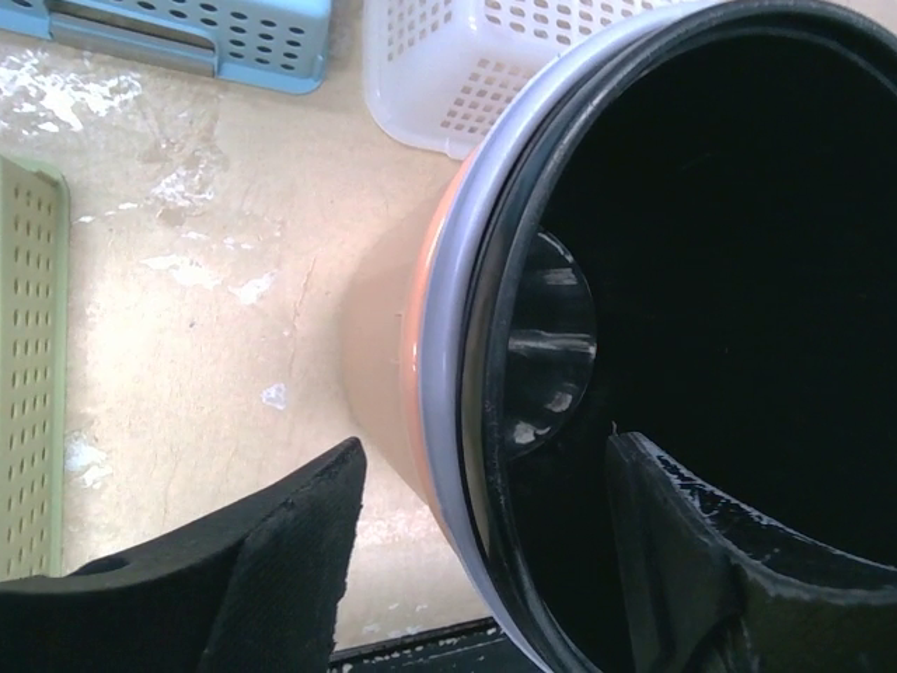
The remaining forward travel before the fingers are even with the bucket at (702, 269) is 167 mm.
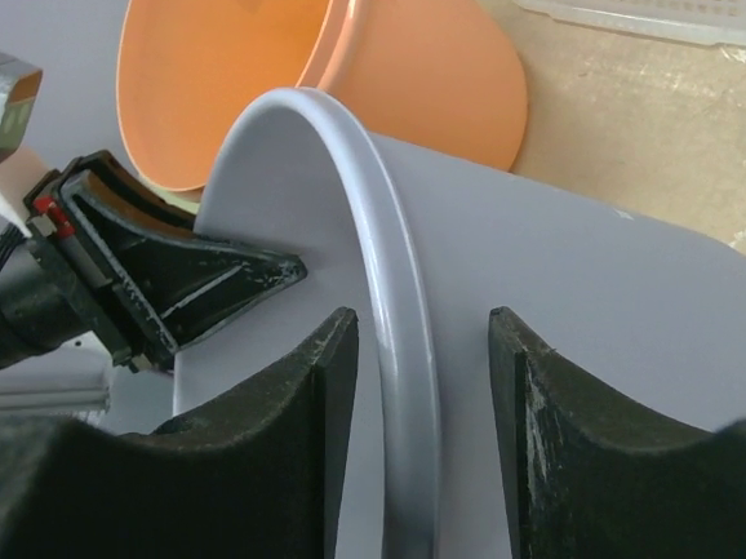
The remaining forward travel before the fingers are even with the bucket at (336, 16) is 190 mm.
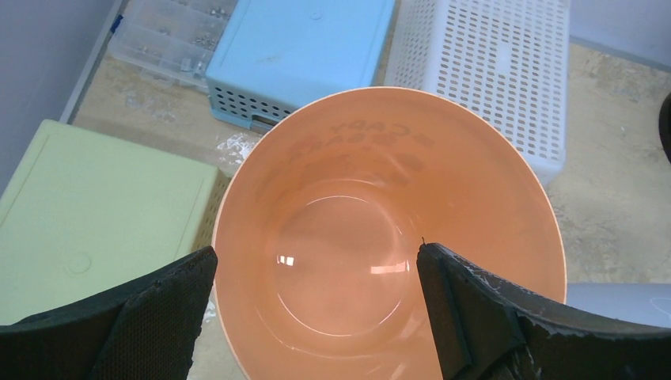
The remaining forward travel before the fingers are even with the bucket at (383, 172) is 200 mm.
